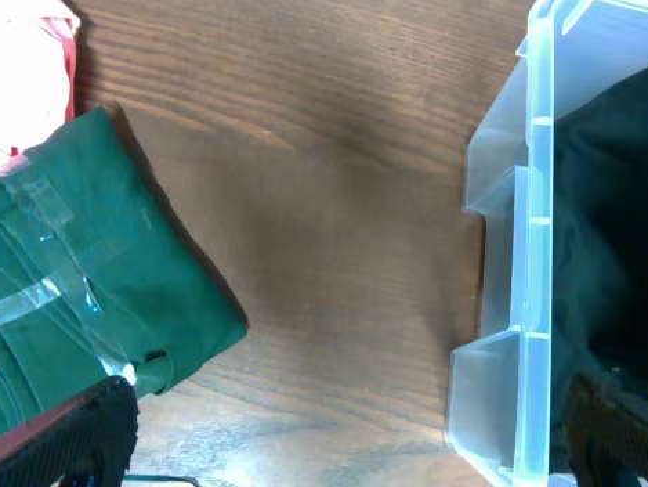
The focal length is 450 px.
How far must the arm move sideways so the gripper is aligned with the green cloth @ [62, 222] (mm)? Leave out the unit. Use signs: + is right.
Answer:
-157
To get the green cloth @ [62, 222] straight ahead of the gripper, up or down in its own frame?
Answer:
down
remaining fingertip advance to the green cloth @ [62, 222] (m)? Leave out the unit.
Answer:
0.160
